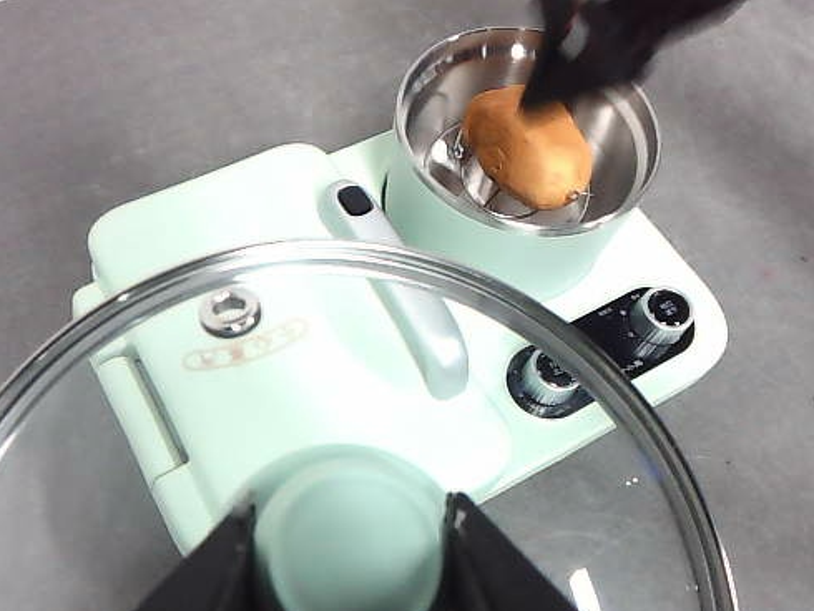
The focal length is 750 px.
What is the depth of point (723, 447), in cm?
51.5
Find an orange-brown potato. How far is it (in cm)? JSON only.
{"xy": [532, 151], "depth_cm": 44.3}
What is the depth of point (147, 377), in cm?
43.5
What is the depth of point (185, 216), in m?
0.463
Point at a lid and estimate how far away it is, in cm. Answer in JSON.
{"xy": [259, 374], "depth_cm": 41.8}
